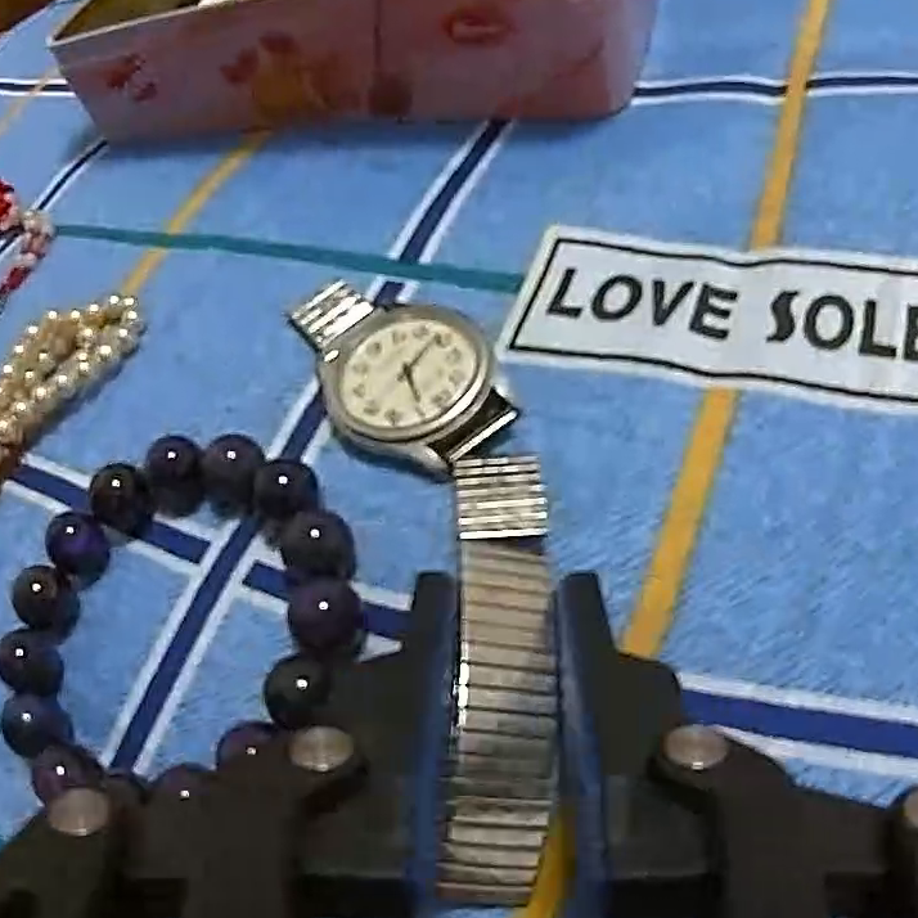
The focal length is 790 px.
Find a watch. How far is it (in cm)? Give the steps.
Pixel: (406, 376)
Edge pixels: (326, 405), (487, 338)
Size in the image = √((487 - 326)² + (405 - 338)²) = 174 px
Physical size ≈ 3.6 cm
Depth = focal length × physical size / size in the image = 790 × 3.6 / 174 = 16.3 cm
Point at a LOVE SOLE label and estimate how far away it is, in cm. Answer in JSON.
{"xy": [850, 329], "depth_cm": 14.3}
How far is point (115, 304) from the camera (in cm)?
19.2
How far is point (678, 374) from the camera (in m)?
0.149
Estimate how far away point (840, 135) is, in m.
0.172
